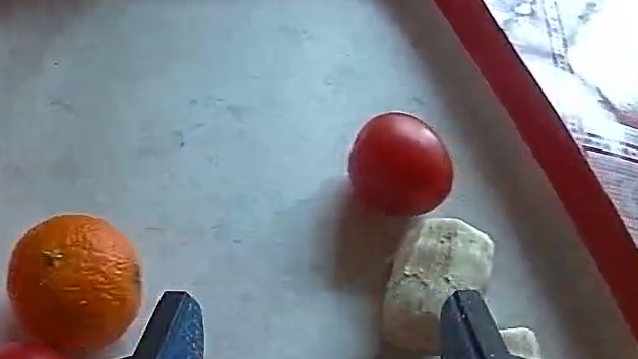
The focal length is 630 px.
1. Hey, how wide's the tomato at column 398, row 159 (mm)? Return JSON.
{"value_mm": 33}
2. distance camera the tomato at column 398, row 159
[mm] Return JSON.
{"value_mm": 189}
